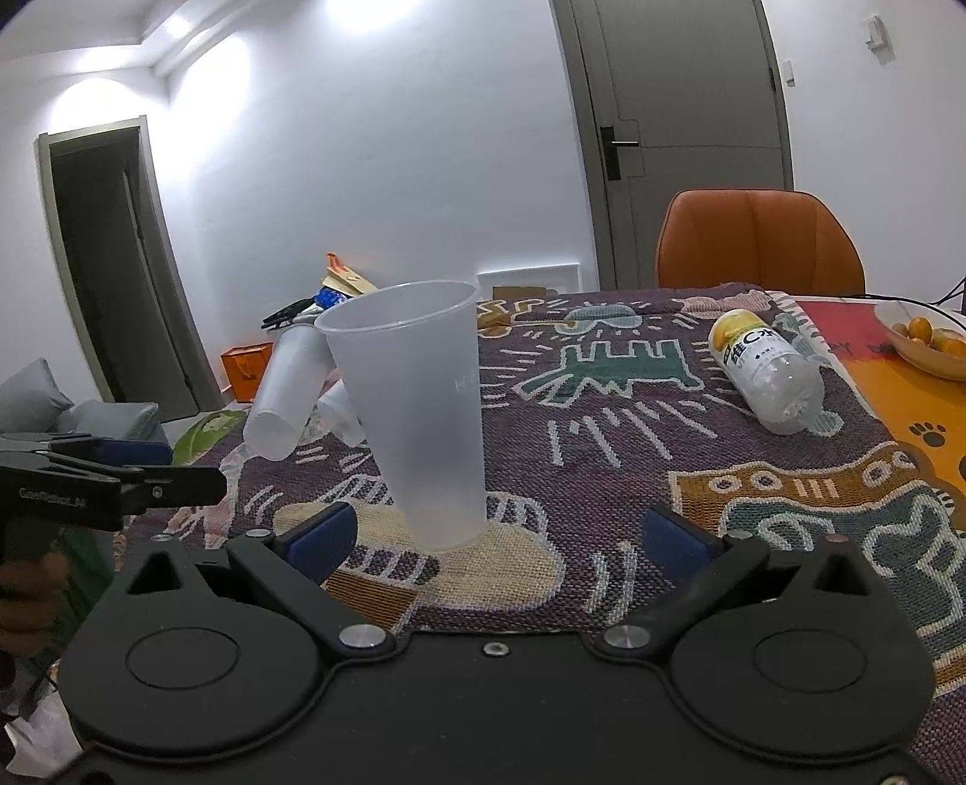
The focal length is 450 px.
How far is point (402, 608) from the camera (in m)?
0.23
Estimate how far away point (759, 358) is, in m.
0.30
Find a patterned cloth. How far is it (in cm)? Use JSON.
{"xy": [611, 412], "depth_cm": 37.0}
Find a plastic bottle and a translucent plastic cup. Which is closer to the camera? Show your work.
Plastic bottle: pixel (783, 388), depth ≈ 28.1 cm
Translucent plastic cup: pixel (404, 345), depth ≈ 19.2 cm
Comparison: 19.2 < 28.1
Answer: translucent plastic cup
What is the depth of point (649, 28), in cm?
125.2
